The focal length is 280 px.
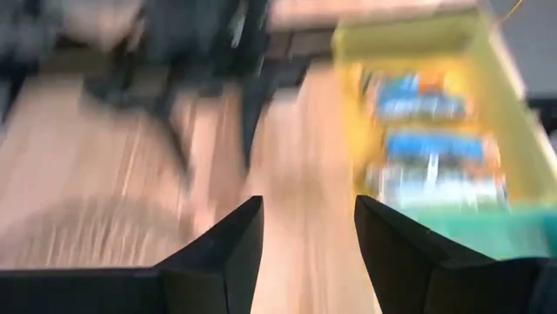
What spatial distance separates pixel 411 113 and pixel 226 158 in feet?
0.817

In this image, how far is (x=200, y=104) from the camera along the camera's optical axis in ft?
1.453

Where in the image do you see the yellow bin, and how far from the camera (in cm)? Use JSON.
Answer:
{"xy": [487, 87], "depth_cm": 34.7}

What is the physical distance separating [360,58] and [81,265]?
453 millimetres

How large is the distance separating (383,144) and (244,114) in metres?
0.184

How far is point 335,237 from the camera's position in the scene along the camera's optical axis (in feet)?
1.059

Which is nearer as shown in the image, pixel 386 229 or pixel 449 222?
pixel 386 229

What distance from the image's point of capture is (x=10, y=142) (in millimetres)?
454

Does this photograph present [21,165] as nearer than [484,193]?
No

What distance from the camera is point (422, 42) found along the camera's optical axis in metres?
0.396

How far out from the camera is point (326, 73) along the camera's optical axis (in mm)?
442

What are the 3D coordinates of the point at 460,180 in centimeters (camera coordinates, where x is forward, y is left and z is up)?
(30.0, -19.3, -2.3)

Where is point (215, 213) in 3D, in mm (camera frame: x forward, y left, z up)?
(354, 82, -69)

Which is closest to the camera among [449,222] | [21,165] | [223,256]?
[223,256]

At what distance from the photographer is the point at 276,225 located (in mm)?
338

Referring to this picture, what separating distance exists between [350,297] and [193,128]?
1.005 ft

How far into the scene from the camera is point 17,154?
0.441 metres

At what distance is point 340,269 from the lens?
306mm
